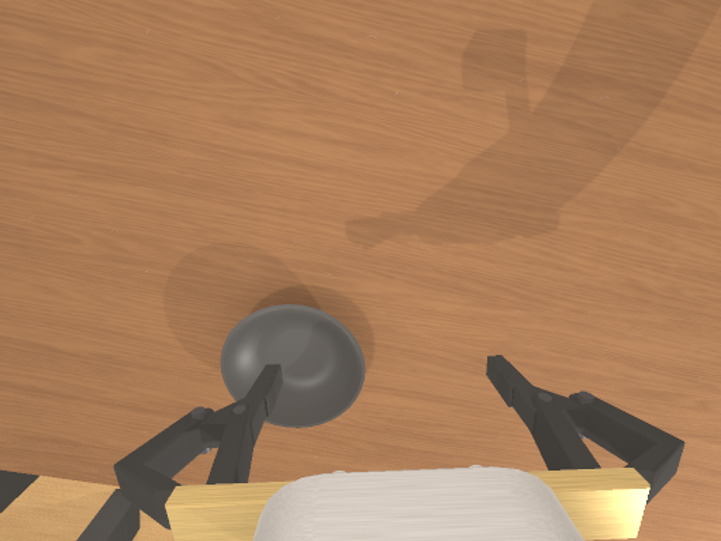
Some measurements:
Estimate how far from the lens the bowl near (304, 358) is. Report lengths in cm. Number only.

31.5

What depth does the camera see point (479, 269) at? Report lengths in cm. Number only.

29.2

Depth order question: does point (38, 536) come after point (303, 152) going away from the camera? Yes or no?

Yes.

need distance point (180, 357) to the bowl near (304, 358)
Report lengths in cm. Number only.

12.9

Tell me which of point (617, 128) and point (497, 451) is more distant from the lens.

point (497, 451)

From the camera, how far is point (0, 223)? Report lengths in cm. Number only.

27.4

